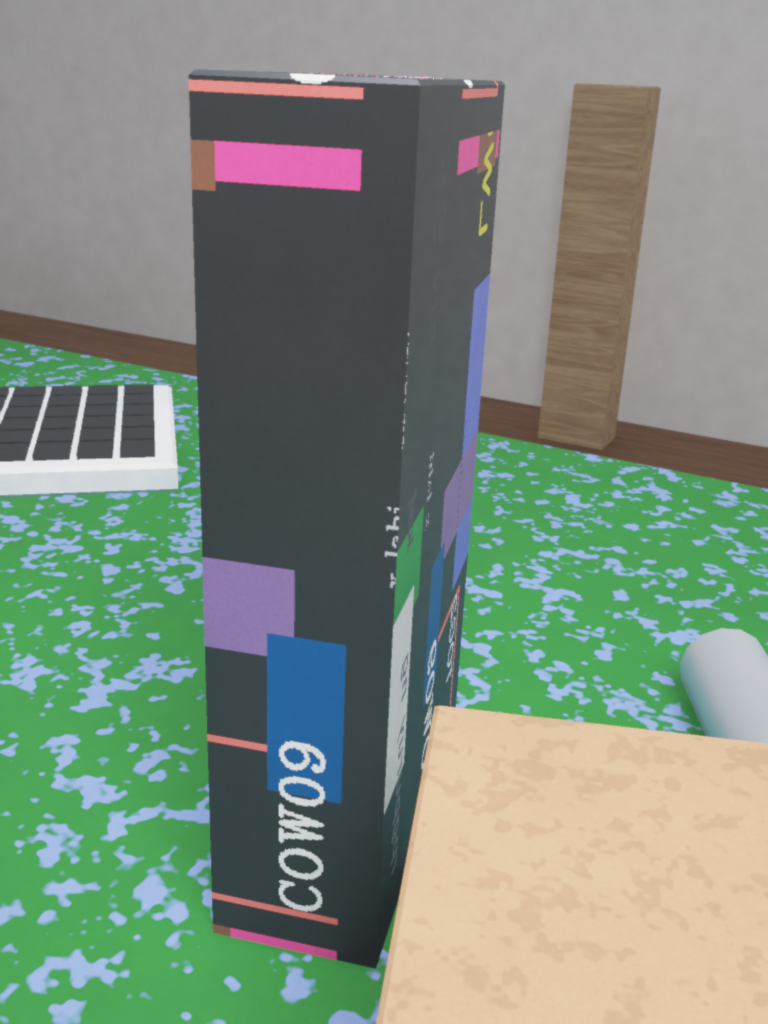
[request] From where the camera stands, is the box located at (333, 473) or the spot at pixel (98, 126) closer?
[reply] box located at (333, 473)
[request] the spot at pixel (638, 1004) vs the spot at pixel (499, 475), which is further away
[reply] spot at pixel (499, 475)
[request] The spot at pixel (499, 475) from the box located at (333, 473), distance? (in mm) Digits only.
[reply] 338
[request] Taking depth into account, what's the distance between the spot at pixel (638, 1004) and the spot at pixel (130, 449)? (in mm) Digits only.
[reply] 397
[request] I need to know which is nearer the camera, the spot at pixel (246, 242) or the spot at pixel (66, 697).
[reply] spot at pixel (246, 242)
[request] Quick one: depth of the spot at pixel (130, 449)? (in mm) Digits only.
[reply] 483
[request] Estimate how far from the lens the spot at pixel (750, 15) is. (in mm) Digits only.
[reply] 2510
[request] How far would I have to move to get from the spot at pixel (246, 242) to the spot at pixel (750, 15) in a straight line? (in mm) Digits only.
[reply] 2747
